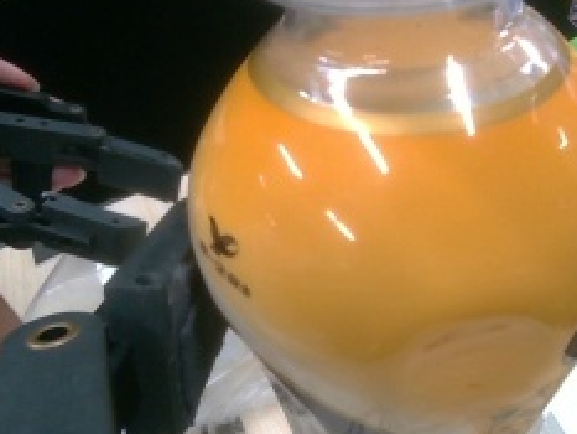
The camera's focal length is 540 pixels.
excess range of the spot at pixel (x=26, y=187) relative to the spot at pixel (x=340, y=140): 21.7 centimeters.
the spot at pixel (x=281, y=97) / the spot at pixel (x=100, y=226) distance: 17.4 centimeters.
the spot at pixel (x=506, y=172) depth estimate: 5.7 centimeters.
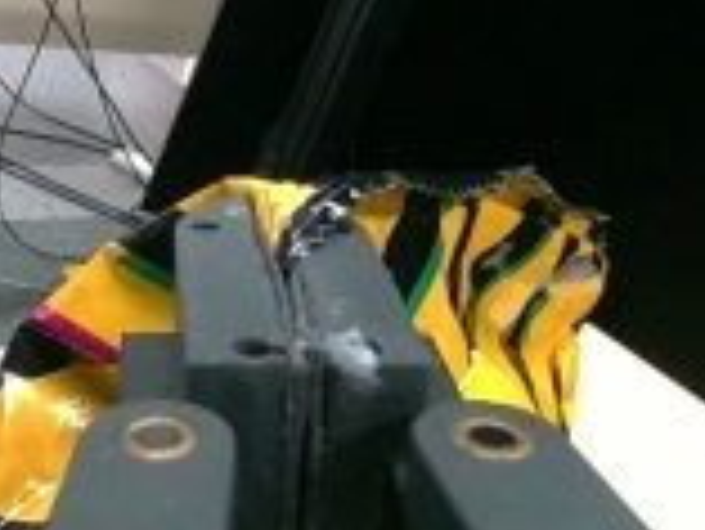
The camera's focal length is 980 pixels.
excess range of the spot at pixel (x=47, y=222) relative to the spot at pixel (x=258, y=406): 165.6 centimeters.
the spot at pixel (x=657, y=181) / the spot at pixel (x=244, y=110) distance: 58.8 centimeters.
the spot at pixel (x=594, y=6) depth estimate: 130.9 centimeters.
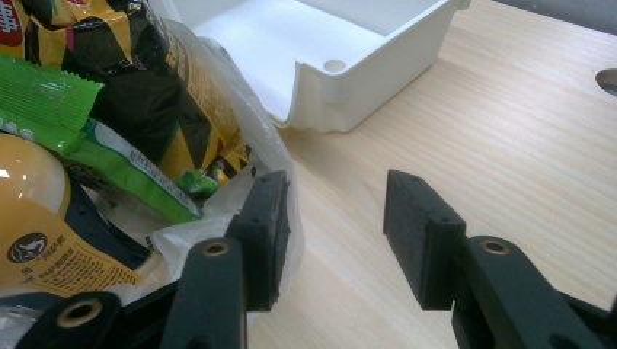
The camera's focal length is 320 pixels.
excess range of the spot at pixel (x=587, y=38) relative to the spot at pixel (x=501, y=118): 5.7 centimeters.
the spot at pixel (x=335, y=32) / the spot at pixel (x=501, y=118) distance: 21.1 centimeters.
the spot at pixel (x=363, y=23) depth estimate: 38.2 centimeters.
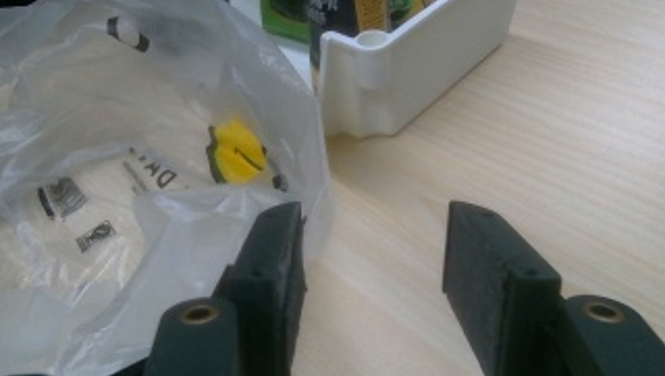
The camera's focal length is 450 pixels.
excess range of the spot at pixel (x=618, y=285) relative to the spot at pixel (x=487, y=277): 13.6 centimeters.
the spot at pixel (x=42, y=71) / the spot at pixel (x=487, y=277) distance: 30.1 centimeters.
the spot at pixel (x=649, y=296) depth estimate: 21.1 centimeters.
